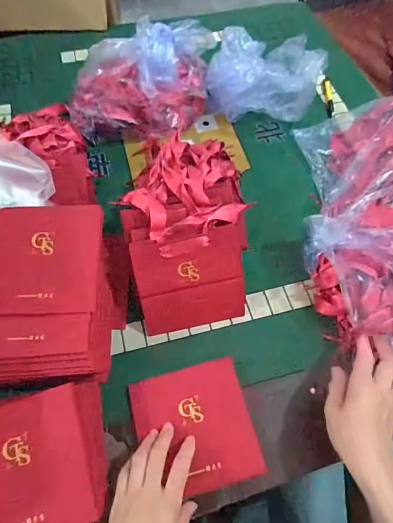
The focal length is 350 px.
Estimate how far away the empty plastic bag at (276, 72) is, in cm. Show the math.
Opposite edges: (206, 72), (323, 72)
Actual size across the view ≈ 22.5 cm
Size in pixels = 323 − 206 = 117 px
Depth = focal length × actual size / size in pixels = 350 × 22.5 / 117 = 67.3 cm
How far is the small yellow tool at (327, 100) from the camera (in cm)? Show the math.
Opposite edges: (325, 77), (332, 117)
Actual size across the view ≈ 8.3 cm
Size in pixels = √((332 − 325)² + (117 − 77)²) = 41 px
Depth = focal length × actual size / size in pixels = 350 × 8.3 / 41 = 70.9 cm
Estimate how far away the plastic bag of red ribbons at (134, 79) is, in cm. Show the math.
Opposite edges: (71, 96), (206, 96)
Actual size across the view ≈ 24.7 cm
Size in pixels = 206 − 71 = 135 px
Depth = focal length × actual size / size in pixels = 350 × 24.7 / 135 = 64.0 cm
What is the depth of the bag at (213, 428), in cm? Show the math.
Opposite edges: (175, 371), (214, 491)
Actual size across the view ≈ 15.5 cm
Size in pixels = √((214 − 175)² + (491 − 371)²) = 126 px
Depth = focal length × actual size / size in pixels = 350 × 15.5 / 126 = 43.1 cm
